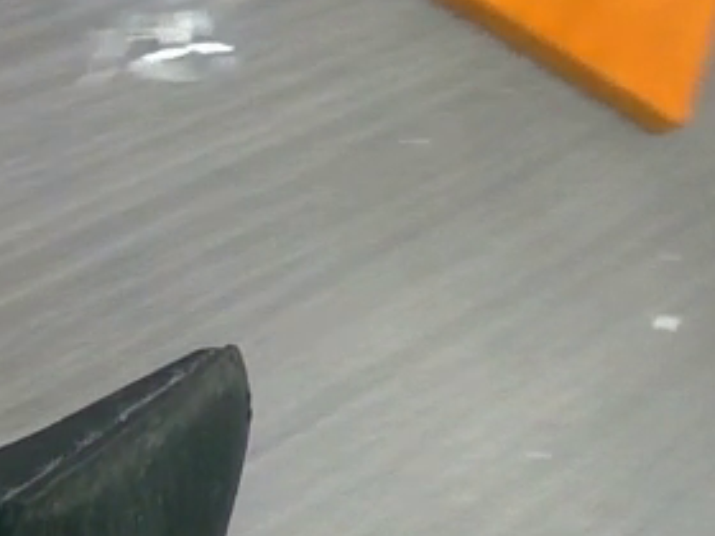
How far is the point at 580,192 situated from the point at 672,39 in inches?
3.09

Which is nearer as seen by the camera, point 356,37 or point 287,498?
point 287,498

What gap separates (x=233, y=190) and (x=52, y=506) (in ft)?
1.01

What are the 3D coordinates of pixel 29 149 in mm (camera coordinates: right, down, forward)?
(-104, -39, 389)

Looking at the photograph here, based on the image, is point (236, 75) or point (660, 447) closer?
point (236, 75)

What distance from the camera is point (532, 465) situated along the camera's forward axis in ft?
1.40

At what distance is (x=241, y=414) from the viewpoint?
15.5 centimetres

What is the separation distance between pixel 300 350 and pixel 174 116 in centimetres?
9.3

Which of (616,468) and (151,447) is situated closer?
(151,447)

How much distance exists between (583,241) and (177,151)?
16.3 cm

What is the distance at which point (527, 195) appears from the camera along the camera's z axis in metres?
0.44

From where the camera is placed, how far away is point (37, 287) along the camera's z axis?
1.255ft

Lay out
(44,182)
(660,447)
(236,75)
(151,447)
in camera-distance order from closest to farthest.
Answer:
(151,447)
(44,182)
(236,75)
(660,447)

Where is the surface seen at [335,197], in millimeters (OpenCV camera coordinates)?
(-6, -26, 419)

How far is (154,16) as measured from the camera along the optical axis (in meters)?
0.41

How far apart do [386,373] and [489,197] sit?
0.08 metres

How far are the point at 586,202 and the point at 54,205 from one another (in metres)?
0.20

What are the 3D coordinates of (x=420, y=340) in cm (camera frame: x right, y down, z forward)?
(2.5, 2.7, 42.0)

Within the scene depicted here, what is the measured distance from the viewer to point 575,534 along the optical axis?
0.43 metres

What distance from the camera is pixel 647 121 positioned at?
1.504ft

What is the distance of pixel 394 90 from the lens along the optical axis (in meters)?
0.43

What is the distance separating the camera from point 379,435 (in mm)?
410

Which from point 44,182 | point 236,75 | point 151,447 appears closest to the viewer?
point 151,447
